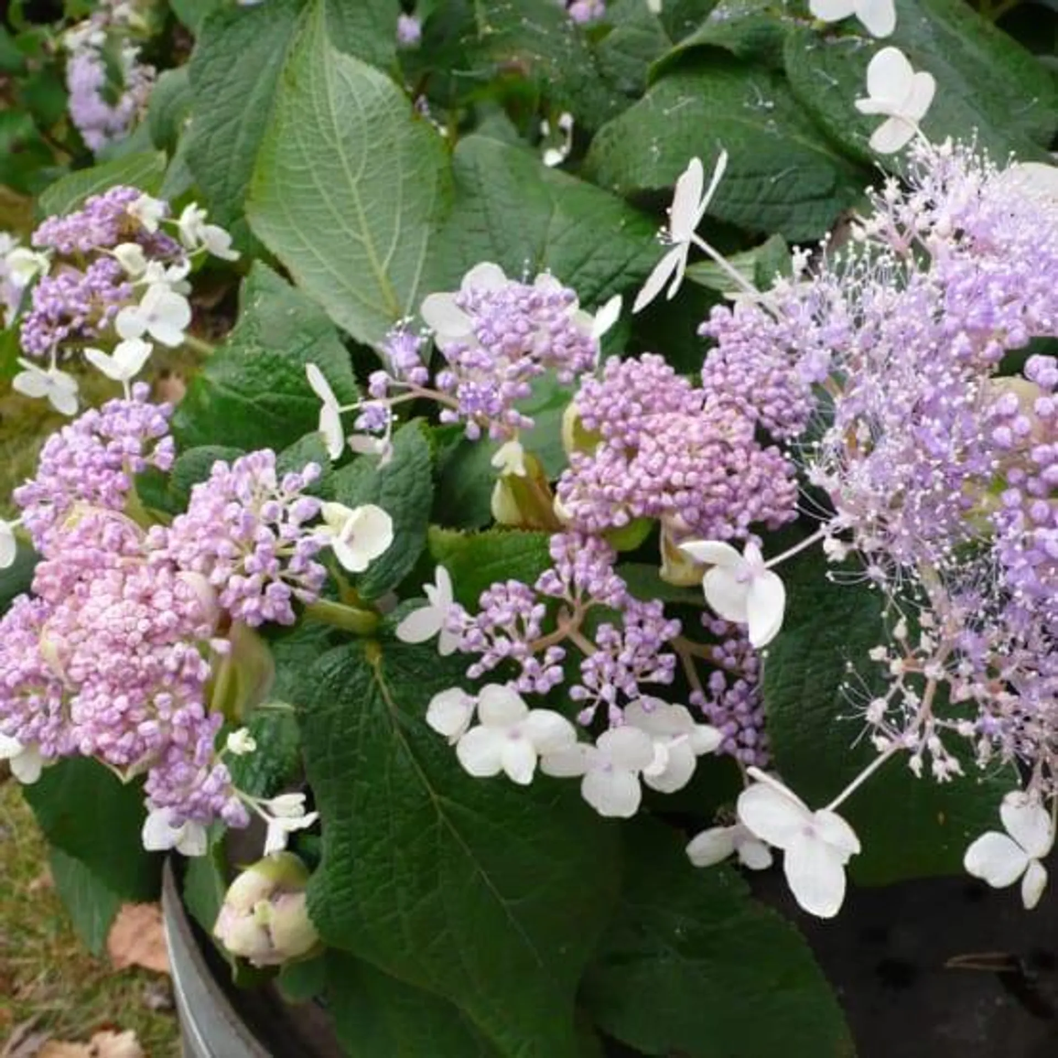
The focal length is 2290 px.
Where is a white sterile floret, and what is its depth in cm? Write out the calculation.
Position in the image: (680, 228)
Edge pixels: (638, 311), (723, 150)
Size in the image = sqrt((723 - 638)^2 + (311 - 150)^2) = 182 px
Real size: about 3.4 cm
Depth = focal length * real size / size in the image = 2290 * 3.4 / 182 = 42.8 cm
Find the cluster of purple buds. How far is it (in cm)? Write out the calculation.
Position in the image: (671, 458)
Edge pixels: (573, 428), (795, 496)
Size in the image = sqrt((795 - 573)^2 + (496 - 428)^2) = 232 px
Real size: about 4.2 cm
Depth = focal length * real size / size in the image = 2290 * 4.2 / 232 = 41.5 cm
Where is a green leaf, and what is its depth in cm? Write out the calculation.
Position in the image: (840, 745)
Edge pixels: (783, 567), (935, 872)
Size in the image = sqrt((935 - 783)^2 + (872 - 567)^2) = 341 px
Real size: about 6.6 cm
Depth = focal length * real size / size in the image = 2290 * 6.6 / 341 = 44.3 cm
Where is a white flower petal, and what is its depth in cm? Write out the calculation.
Position in the image: (687, 202)
Edge pixels: (678, 241), (696, 158)
Size in the image = sqrt((696 - 678)^2 + (241 - 158)^2) = 85 px
Real size: about 1.6 cm
Depth = focal length * real size / size in the image = 2290 * 1.6 / 85 = 43.1 cm
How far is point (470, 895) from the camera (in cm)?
45.8
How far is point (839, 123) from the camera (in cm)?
54.6
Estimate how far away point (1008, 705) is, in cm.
39.2
